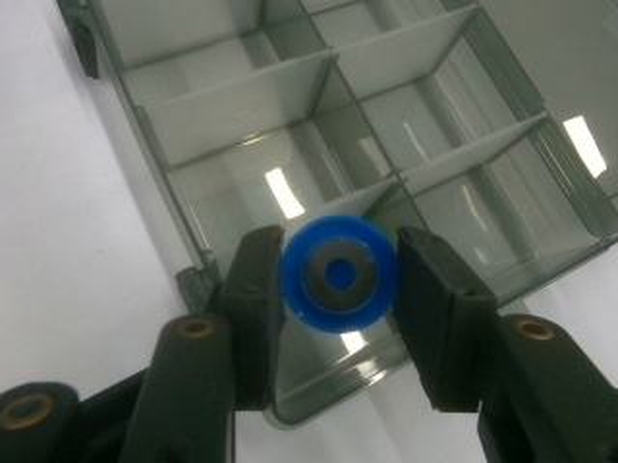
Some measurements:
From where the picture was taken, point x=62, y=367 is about 5 inches away.
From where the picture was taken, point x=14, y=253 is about 6 inches away.
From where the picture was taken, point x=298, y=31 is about 6 inches away.
